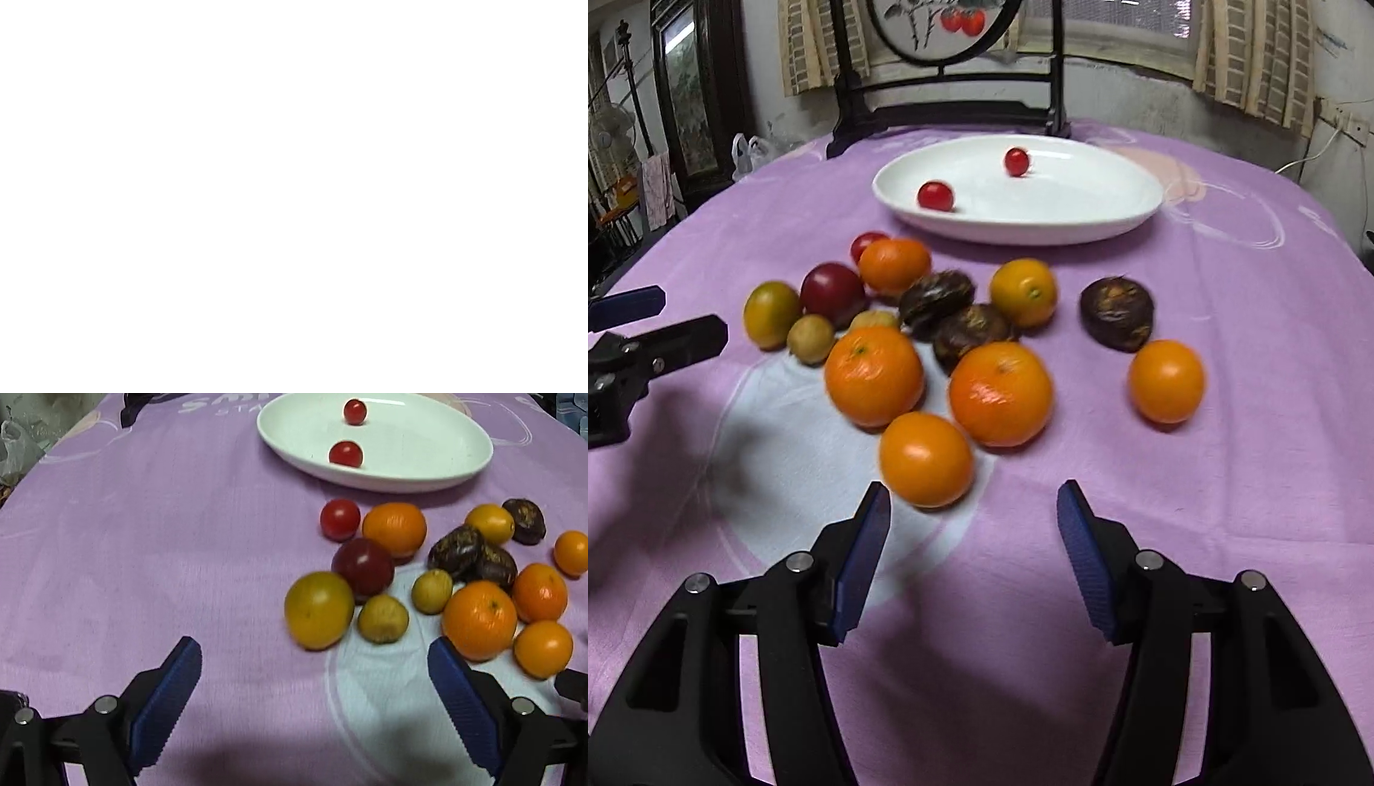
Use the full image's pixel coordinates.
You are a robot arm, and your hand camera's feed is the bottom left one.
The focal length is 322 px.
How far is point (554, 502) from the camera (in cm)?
27.9
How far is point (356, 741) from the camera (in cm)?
13.8
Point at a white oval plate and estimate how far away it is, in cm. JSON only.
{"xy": [444, 450], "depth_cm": 33.3}
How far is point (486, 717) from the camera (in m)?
0.068
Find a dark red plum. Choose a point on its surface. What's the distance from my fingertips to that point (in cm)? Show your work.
Where the fingertips would meet: pixel (312, 636), depth ≈ 13.1 cm
Dark red plum: pixel (362, 569), depth ≈ 18.1 cm
Forward = object depth − fingertip depth = 18.1 − 13.1 = 5.0 cm
Right of the fingertips ≈ 2.8 cm
Down from the fingertips ≈ -2.5 cm
Straight-line distance = √(forward² + right² + down²) = √(5.0² + 2.8² + (-2.5)²) = 6.3 cm
